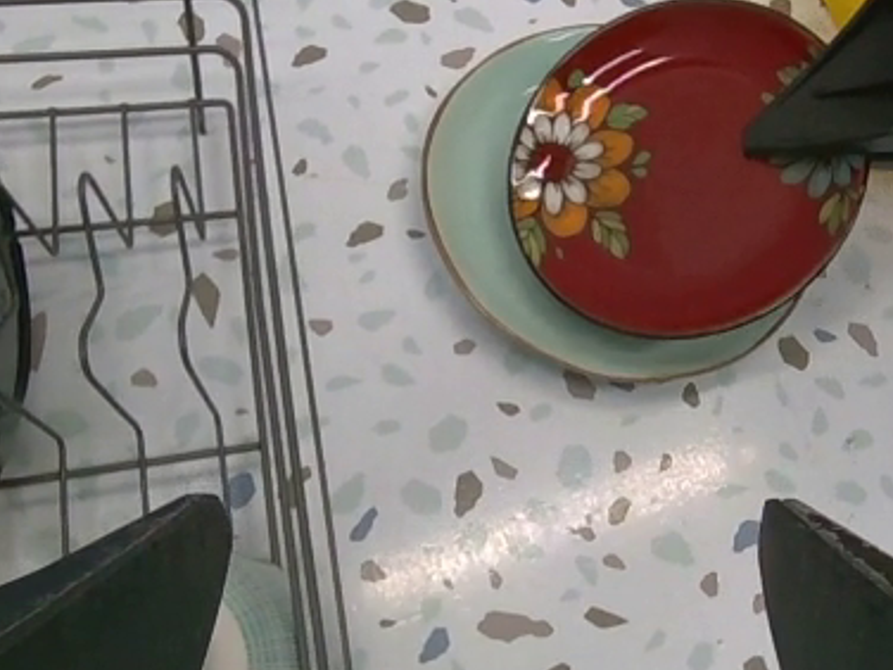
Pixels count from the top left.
From the hand's current position, the red plate at <682, 165> is to the right.
For alignment with the pale green plate at <473, 234>, the direction of travel is left.
The forward distance from the fingertips along the tool axis to the red plate at <682, 165> is 27 centimetres.
The remaining forward travel before the fingers are even with the pale green plate at <473, 234> is 25 centimetres.
The gap between the jaw tips and the rack at <124, 333> is about 31 centimetres.
